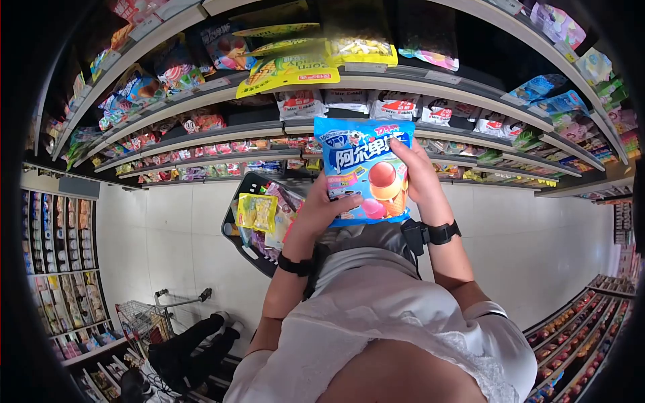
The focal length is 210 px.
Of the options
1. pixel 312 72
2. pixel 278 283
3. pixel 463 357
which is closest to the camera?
pixel 463 357

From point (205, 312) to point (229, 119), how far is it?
1601mm

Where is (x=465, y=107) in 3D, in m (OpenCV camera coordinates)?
(0.477, -0.360, 0.579)

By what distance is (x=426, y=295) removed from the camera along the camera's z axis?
23.0 cm

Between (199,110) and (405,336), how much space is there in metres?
0.85

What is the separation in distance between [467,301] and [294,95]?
2.142ft

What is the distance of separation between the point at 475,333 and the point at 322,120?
14.47 inches

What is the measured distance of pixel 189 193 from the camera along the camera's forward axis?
1398mm

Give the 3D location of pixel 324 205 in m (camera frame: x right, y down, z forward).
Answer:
(-0.017, -0.001, 0.321)

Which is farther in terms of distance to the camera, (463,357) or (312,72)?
(312,72)

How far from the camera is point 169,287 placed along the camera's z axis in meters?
1.37

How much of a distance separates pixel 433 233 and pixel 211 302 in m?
1.74

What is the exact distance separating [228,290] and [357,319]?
153.5cm

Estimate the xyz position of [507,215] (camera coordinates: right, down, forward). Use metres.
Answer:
(1.499, 0.085, 1.330)

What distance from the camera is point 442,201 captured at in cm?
31.0

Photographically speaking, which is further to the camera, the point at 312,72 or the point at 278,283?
the point at 278,283

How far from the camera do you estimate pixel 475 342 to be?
0.483ft

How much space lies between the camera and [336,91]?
0.61 m

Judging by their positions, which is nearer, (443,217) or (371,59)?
(443,217)

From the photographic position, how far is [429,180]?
29.8cm

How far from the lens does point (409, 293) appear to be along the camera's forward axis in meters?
0.24

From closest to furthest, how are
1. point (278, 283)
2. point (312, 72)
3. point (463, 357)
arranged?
point (463, 357) < point (312, 72) < point (278, 283)

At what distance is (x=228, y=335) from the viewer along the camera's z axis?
1248 mm
